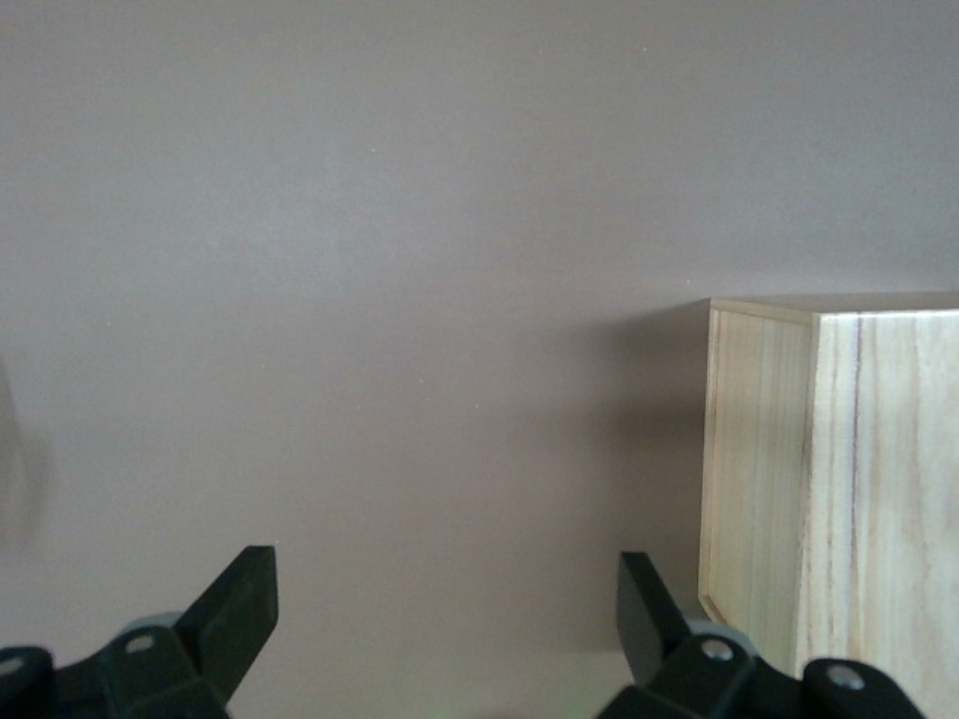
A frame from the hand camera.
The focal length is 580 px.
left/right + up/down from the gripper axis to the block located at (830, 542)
0.269m right; 0.093m down.

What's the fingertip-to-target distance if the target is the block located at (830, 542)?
0.385m.

